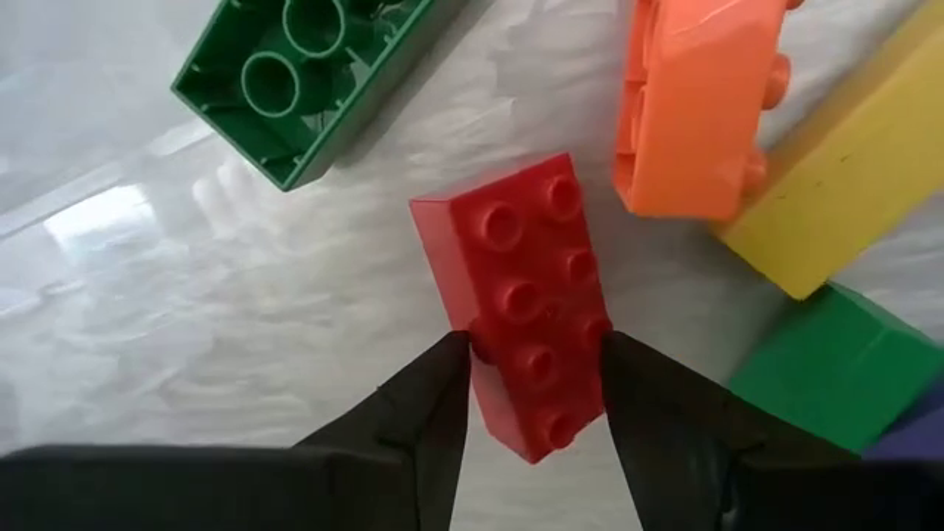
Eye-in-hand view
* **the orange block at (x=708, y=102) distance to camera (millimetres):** 82
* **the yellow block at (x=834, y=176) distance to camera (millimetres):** 93
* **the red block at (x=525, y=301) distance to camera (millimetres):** 97
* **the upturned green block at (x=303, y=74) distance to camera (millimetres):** 96
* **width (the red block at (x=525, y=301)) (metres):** 0.030
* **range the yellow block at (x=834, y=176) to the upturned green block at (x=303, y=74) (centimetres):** 10.8
